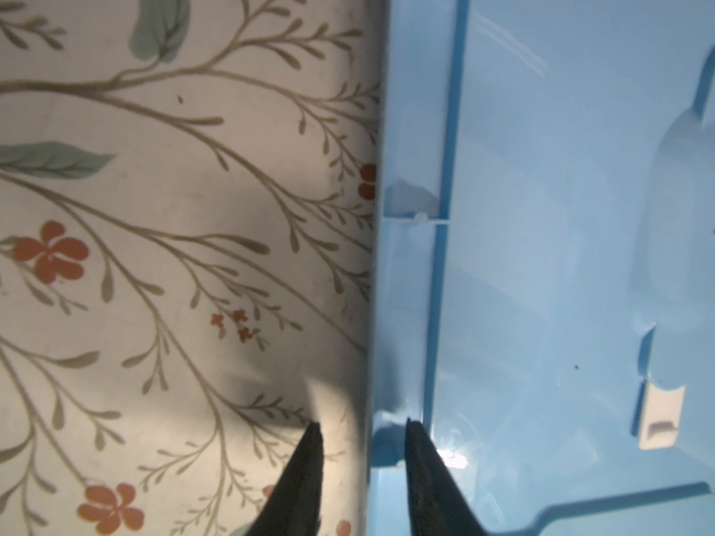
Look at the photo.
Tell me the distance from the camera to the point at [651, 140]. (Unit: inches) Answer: 3.8 in
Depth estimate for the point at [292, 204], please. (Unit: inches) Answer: 3.5 in
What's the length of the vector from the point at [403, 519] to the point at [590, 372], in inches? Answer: 3.5 in
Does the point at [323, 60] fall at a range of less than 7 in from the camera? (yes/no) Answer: yes
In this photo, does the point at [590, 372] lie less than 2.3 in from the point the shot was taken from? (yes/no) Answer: no
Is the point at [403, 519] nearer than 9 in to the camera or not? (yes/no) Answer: yes
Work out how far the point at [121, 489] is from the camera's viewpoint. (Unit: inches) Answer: 3.7 in
